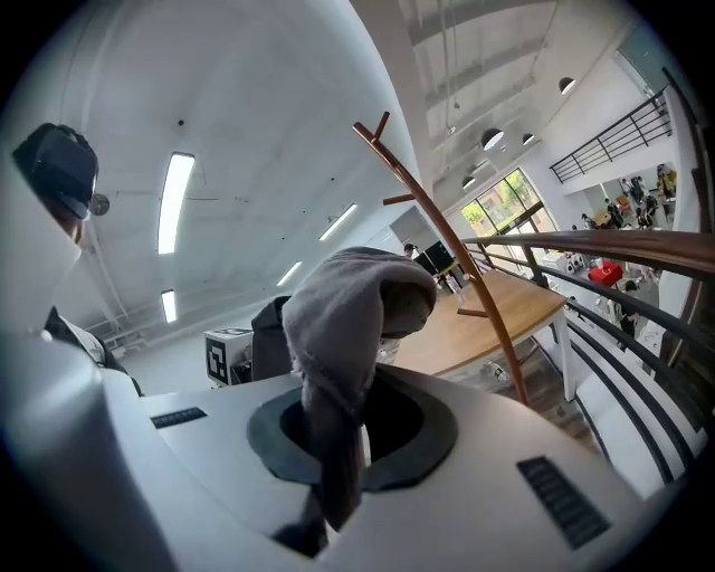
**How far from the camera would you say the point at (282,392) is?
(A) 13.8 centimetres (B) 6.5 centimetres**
(B)

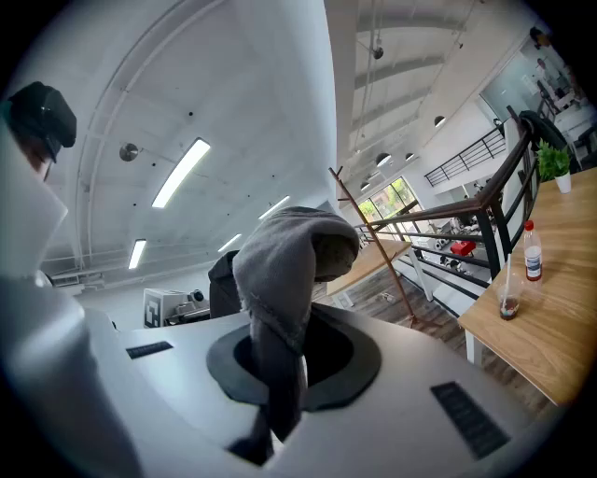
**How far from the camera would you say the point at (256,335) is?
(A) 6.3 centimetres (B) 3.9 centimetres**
(A)

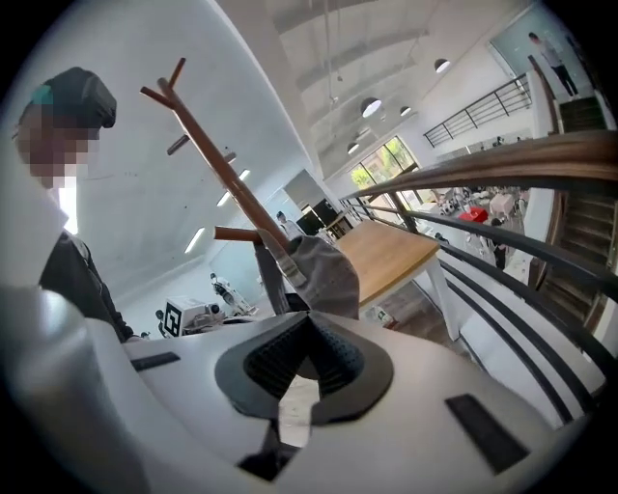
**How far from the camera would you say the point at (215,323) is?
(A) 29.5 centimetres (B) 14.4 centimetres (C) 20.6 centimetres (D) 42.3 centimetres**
(C)

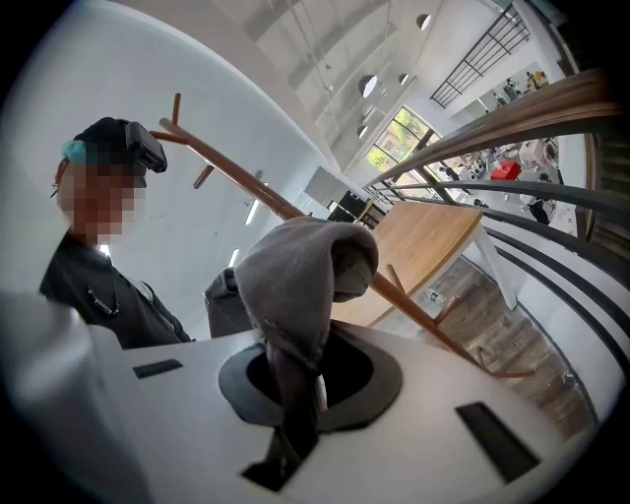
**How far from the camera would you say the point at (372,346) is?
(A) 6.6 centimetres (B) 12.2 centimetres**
(A)

